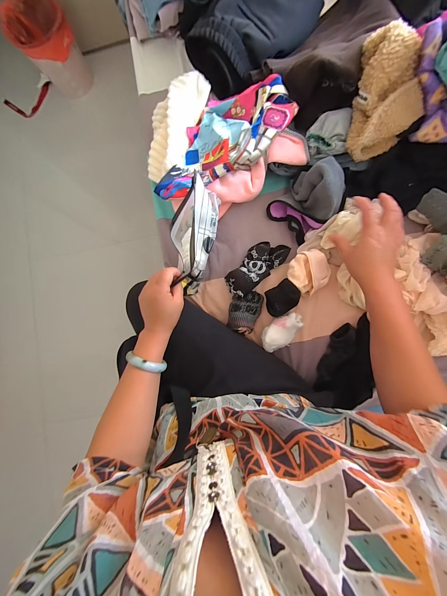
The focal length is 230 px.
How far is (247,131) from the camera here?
0.453 meters

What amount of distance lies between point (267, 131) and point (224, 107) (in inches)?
5.41

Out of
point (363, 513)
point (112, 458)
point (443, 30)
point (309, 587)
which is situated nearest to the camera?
point (309, 587)

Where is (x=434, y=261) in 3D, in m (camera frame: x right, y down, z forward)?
(0.402, -0.069, 0.448)

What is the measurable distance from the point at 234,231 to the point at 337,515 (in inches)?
19.53

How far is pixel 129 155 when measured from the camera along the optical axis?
178.3cm

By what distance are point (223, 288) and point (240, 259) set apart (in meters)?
0.078

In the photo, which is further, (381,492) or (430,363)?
(430,363)

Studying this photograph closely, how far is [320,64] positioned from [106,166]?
1.746 metres

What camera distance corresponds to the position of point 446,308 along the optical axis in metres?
0.444

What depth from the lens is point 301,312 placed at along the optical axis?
526 mm

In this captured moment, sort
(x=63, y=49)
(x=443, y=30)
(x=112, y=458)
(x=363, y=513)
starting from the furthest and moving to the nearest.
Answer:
(x=63, y=49), (x=443, y=30), (x=112, y=458), (x=363, y=513)

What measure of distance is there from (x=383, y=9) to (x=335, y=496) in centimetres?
90.1

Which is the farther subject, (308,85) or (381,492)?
(308,85)

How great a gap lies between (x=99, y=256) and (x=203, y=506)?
6.325 feet

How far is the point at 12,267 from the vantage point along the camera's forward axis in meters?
1.175

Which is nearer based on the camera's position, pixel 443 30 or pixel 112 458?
pixel 112 458

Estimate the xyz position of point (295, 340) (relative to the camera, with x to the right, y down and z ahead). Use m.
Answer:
(0.160, 0.094, 0.524)

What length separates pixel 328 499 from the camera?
0.656ft

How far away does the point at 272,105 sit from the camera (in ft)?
1.528

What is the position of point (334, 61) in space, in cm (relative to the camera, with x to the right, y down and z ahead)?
(19.8, -42.2, 41.9)

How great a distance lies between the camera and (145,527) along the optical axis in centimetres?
21.7

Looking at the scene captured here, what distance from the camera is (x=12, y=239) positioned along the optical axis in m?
1.195
